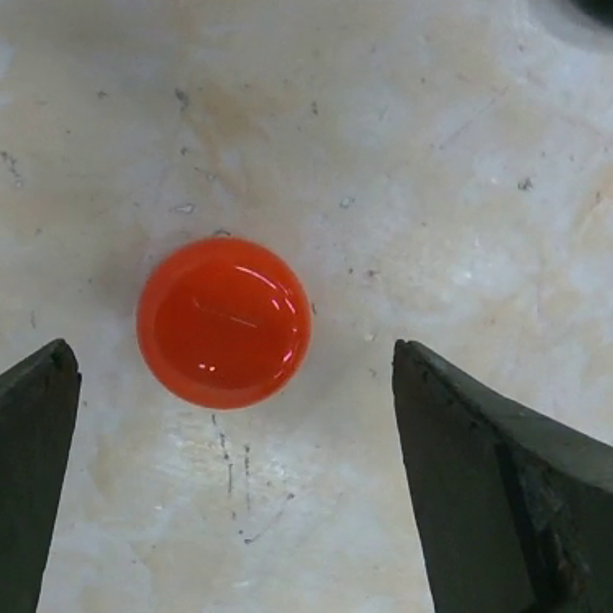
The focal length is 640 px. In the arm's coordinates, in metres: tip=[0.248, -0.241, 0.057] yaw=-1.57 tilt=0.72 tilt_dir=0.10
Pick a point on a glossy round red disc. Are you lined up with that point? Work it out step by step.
Glossy round red disc: at (222, 310)
Going straight down, the gripper lands at: (245, 335)
Offset right in the image ≈ -0.006 m
Offset up in the image ≈ 0.007 m
Image right, in the arm's axes = (cos(yaw), sin(yaw)) = (cos(-1.57), sin(-1.57)) = (0.001, -1.000)
Image up, in the arm's axes = (-sin(yaw), cos(yaw)) = (1.000, 0.001)
Move = offset right × image right + offset up × image up = -0.006 × (0.001, -1.000) + 0.007 × (1.000, 0.001) = (0.007, 0.006) m
Goal = tip + move = (0.248, -0.241) + (0.007, 0.006) = (0.255, -0.235) m
Length of the move = √(0.007² + 0.006²) = 0.009 m
Lined up (within 0.02 m)? 0.009 < 0.02, so yes
